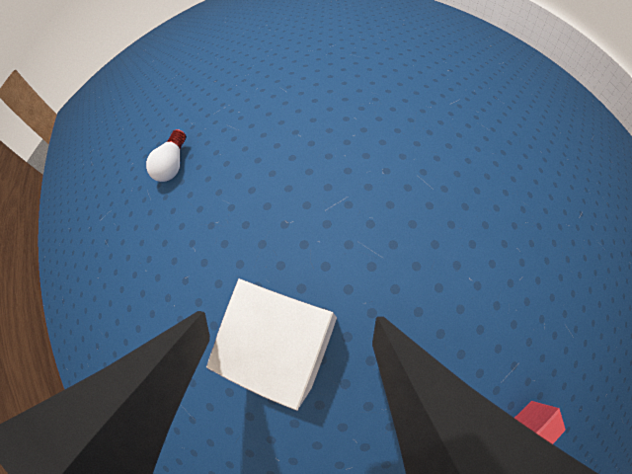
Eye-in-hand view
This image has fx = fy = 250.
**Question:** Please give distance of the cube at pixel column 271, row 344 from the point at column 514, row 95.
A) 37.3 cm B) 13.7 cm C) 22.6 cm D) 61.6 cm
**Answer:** A)

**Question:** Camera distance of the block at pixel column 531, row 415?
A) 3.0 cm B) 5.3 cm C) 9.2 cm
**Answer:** C)

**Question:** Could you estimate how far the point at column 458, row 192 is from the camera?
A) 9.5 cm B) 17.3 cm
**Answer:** B)

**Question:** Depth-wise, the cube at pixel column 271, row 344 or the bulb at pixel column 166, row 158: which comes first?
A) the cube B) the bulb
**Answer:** A)

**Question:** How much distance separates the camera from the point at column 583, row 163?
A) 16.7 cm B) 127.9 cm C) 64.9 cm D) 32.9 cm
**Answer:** A)

